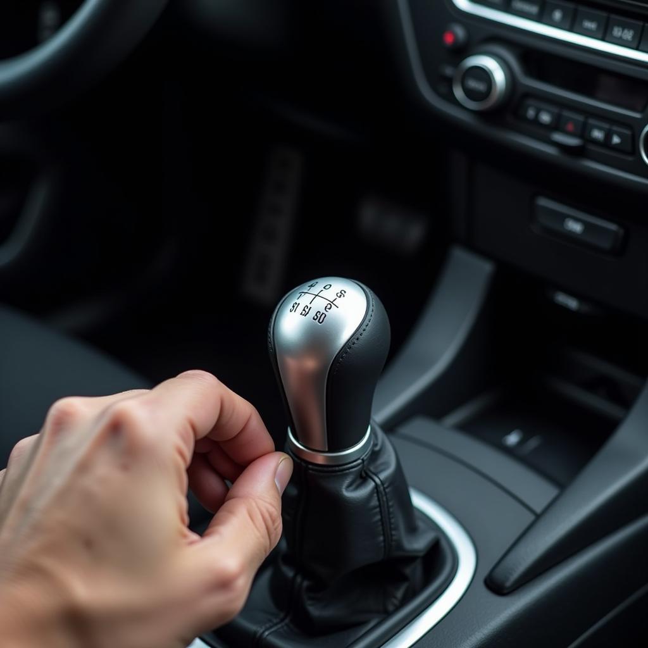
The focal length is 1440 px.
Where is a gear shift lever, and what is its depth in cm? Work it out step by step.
Location: (328, 366)
Opposite edges: (327, 463), (330, 276)
Apparent span = √((330 - 327)² + (463 - 276)²) = 187 px
True span ≈ 10.3 cm
Depth = focal length · true span / apparent span = 1440 · 10.3 / 187 = 79.3 cm
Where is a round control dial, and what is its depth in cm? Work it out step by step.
Location: (481, 82)
Opposite edges: (454, 95), (508, 70)
Apparent span = √((508 - 454)² + (95 - 70)²) = 60 px
True span ≈ 4.2 cm
Depth = focal length · true span / apparent span = 1440 · 4.2 / 60 = 100.8 cm
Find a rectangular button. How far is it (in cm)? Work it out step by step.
Location: (578, 225)
Opposite edges: (535, 209), (621, 242)
Apparent span = √((621 - 535)² + (242 - 209)²) = 92 px
True span ≈ 6.7 cm
Depth = focal length · true span / apparent span = 1440 · 6.7 / 92 = 104.9 cm
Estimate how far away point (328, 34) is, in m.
1.259
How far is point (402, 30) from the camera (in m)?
1.062
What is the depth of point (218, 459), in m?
0.830
